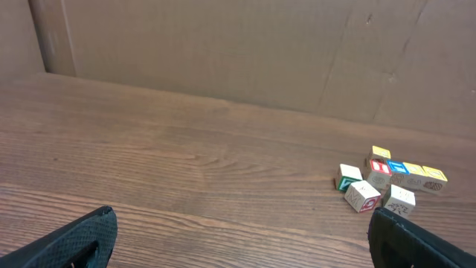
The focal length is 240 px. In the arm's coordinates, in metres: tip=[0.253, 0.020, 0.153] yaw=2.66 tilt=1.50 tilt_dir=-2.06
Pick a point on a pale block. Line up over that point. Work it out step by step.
Pale block: pixel (349, 175)
Spot straight below the gripper: below the image
Gap right in the image ≈ 0.189 m
Gap up in the image ≈ 0.219 m
Image right, in the arm's axes = (cos(yaw), sin(yaw)) = (cos(2.66), sin(2.66)) = (-0.886, 0.463)
Image up, in the arm's axes = (-sin(yaw), cos(yaw)) = (-0.463, -0.886)
Move = gap right * image right + gap up * image up = 0.189 * (-0.886, 0.463) + 0.219 * (-0.463, -0.886) = (-0.269, -0.107) m
New position = tip + move = (0.253, 0.020) + (-0.269, -0.107) = (-0.016, -0.087) m
Distance to move = sqrt((-0.269)^2 + (-0.107)^2) = 0.289 m
Already lined up (within 0.02 m)? 0.289 >= 0.02, so no
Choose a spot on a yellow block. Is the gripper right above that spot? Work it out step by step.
Yellow block: pixel (435, 173)
Spot straight below the gripper: below the image
Gap right in the image ≈ 0.348 m
Gap up in the image ≈ 0.245 m
Image right, in the arm's axes = (cos(yaw), sin(yaw)) = (cos(2.66), sin(2.66)) = (-0.886, 0.463)
Image up, in the arm's axes = (-sin(yaw), cos(yaw)) = (-0.463, -0.886)
Move = gap right * image right + gap up * image up = 0.348 * (-0.886, 0.463) + 0.245 * (-0.463, -0.886) = (-0.422, -0.056) m
New position = tip + move = (0.253, 0.020) + (-0.422, -0.056) = (-0.169, -0.036) m
Distance to move = sqrt((-0.422)^2 + (-0.056)^2) = 0.426 m
Lined up (within 0.02 m)? 0.426 >= 0.02, so no
